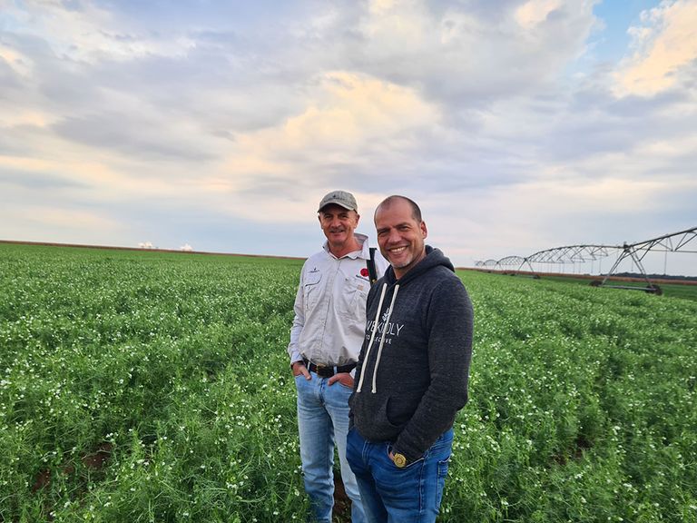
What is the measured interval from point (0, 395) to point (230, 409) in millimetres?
3677

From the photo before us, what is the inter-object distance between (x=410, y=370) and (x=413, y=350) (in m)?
0.12

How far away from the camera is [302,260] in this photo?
70.1m

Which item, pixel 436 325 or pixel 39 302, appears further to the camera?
pixel 39 302

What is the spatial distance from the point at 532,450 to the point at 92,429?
6160 millimetres

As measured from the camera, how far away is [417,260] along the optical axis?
252 cm

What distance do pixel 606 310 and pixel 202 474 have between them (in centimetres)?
1976

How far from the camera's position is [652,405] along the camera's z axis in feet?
25.1

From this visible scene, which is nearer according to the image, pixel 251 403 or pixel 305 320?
pixel 305 320

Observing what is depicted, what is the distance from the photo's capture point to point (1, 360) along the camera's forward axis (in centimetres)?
758

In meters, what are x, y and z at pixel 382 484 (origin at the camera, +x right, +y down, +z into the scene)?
(0.20, 1.31, 2.39)

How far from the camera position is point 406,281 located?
8.16ft

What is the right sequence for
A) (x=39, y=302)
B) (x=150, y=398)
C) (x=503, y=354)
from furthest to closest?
1. (x=39, y=302)
2. (x=503, y=354)
3. (x=150, y=398)

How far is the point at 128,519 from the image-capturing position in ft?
12.8

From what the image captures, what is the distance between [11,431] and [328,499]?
14.6 ft

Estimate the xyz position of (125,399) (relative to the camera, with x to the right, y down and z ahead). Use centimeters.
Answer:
(-369, 227, 671)

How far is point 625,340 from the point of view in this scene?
12703 mm

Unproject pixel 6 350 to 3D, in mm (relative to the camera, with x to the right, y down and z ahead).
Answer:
(-6873, 1798, 8156)

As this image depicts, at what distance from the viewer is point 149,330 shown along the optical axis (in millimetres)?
10156

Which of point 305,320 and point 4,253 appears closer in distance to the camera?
point 305,320

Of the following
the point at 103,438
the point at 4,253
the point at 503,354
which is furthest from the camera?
the point at 4,253

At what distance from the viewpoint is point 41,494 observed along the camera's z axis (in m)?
4.74

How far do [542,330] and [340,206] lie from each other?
41.1 ft
